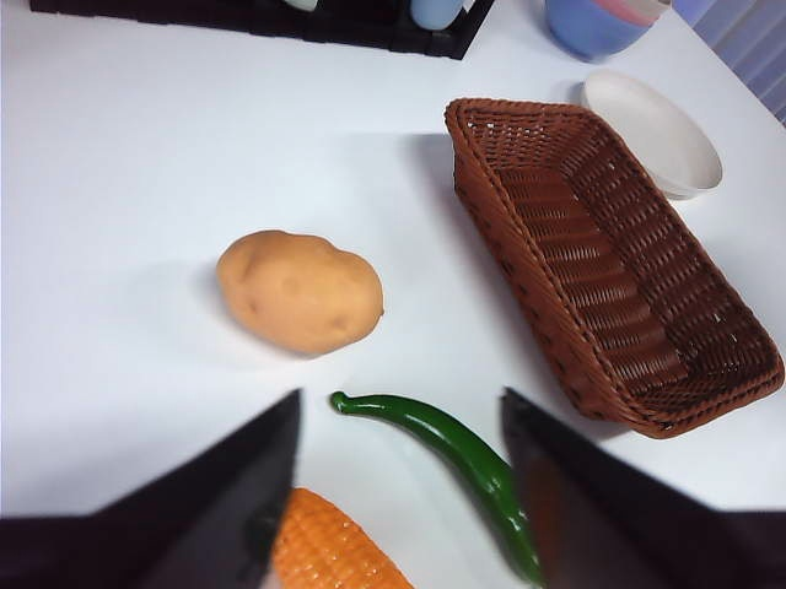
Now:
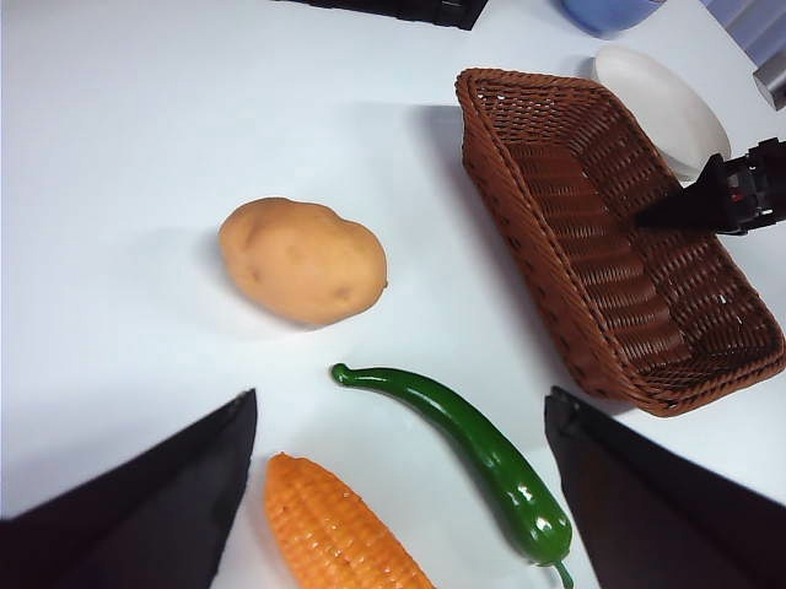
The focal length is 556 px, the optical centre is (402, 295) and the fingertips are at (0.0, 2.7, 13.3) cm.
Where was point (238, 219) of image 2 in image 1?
[236, 251]
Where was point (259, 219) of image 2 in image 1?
[256, 251]
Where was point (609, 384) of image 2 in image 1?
[604, 406]
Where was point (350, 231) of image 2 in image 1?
[346, 261]
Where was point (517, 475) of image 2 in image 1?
[517, 499]
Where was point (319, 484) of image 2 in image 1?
[319, 514]
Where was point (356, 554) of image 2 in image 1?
[357, 585]
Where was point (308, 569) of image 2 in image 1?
out of view
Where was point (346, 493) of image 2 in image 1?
[346, 523]
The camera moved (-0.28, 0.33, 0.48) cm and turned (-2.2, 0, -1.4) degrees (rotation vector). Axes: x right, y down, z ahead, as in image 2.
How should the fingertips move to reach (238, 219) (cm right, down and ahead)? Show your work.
Match in image 1: (236, 251)
Lens distortion: small
With the camera's turn undone = (236, 251) rotated by (2.2, 0, 1.4) degrees = (237, 225)
Parallax in y = 225 − 219 = 6 px, too small to triangulate
Depth ≈ 29.5 cm
Right of the camera = (x − centre x) × depth ÷ focal length = (238 − 402) × 29.5 ÷ 556 = -8.7 cm
Down from the camera = (y − centre y) × depth ÷ focal length = (219 − 295) × 29.5 ÷ 556 = -4.0 cm
From the fingertips = (right, down, depth) − fingertips = (-8.7, -4.0, 29.5) − (0.0, 2.7, 13.3) = (-8.7, -6.7, 16.2) cm
Would closing now pinch that exact spot? no
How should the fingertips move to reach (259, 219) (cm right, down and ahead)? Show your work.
Match in image 1: (256, 251)
Lens distortion: small
With the camera's turn undone = (256, 251) rotated by (2.2, 0, 1.4) degrees = (257, 226)
Parallax in y = 226 − 219 = 7 px, too small to triangulate
Depth ≈ 28.9 cm
Right of the camera = (x − centre x) × depth ÷ focal length = (259 − 402) × 28.9 ÷ 556 = -7.4 cm
Down from the camera = (y − centre y) × depth ÷ focal length = (219 − 295) × 28.9 ÷ 556 = -4.0 cm
From the fingertips = (right, down, depth) − fingertips = (-7.4, -4.0, 28.9) − (0.0, 2.7, 13.3) = (-7.4, -6.7, 15.6) cm
Would closing now pinch that exact spot? no
